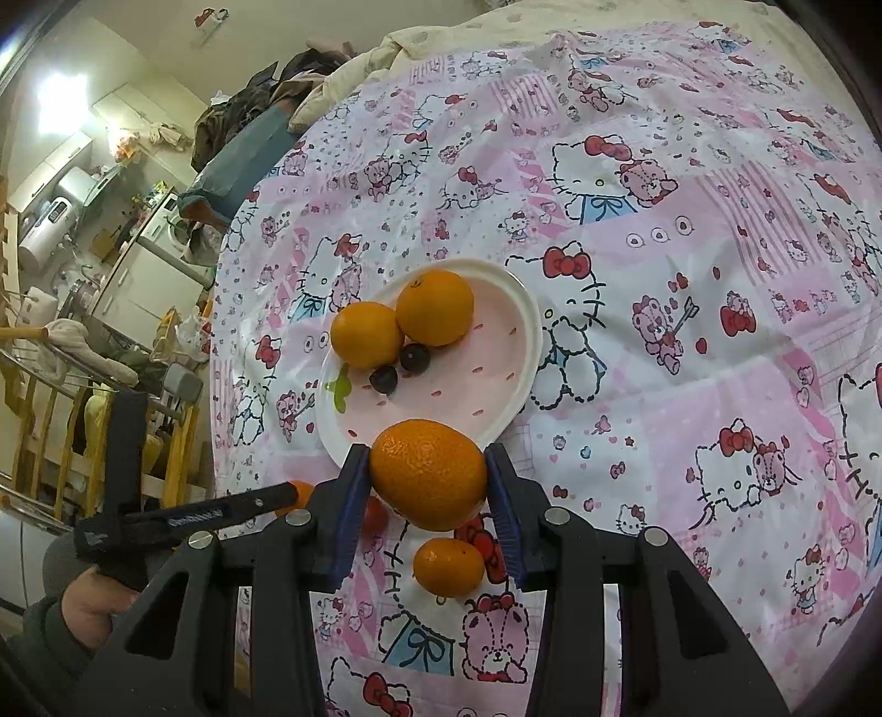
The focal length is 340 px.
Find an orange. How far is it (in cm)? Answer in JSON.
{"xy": [427, 469], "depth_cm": 9.9}
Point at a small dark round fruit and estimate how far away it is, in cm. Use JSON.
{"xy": [384, 379], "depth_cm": 27.5}
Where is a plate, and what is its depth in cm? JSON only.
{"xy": [476, 381], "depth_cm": 24.9}
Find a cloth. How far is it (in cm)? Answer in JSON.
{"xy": [705, 399], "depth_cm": 15.5}
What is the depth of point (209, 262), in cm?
76.2
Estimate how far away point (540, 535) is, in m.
0.071
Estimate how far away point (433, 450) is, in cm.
10.1
